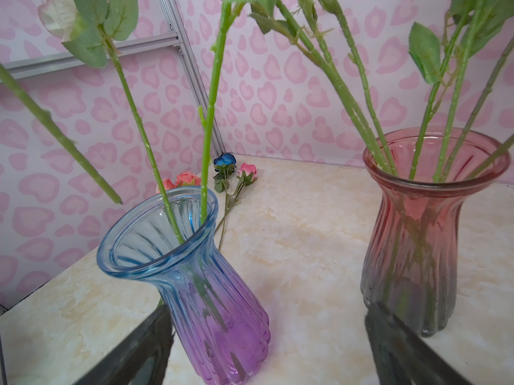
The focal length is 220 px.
the vase at pixel (219, 315) depth value: 21.5 cm.
the vase at pixel (219, 315) left/right of gripper: Left.
